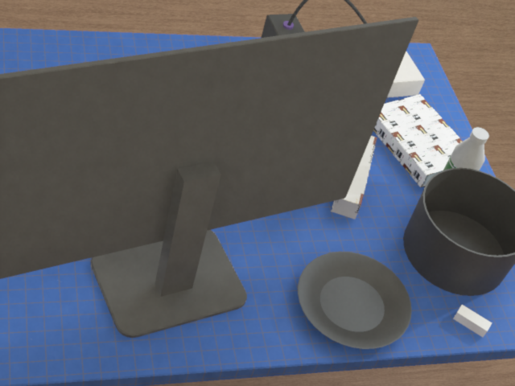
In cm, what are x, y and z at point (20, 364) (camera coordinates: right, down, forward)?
(-34.2, 24.8, 128.0)

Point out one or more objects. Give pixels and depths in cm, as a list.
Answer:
- monitor (183, 158): 120.6 cm
- plate (354, 300): 147.6 cm

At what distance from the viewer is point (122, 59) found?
1026mm

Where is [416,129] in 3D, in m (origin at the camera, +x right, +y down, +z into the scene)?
(0.314, -0.125, 1.752)

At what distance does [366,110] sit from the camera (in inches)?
51.45

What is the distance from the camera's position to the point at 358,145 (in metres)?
1.37

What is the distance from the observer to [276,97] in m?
1.19

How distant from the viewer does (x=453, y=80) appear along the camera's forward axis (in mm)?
3090

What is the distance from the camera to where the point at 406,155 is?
1.71 m

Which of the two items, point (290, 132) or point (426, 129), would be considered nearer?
point (290, 132)

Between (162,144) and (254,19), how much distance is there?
2.01m

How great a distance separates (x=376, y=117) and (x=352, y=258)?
0.29 m

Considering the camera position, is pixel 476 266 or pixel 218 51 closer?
pixel 218 51

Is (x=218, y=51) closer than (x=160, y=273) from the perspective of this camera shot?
Yes

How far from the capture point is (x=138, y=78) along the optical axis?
1.05m

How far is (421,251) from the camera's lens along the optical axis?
4.999 ft

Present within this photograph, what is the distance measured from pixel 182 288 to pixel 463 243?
1.768 feet

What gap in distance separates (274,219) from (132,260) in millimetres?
275
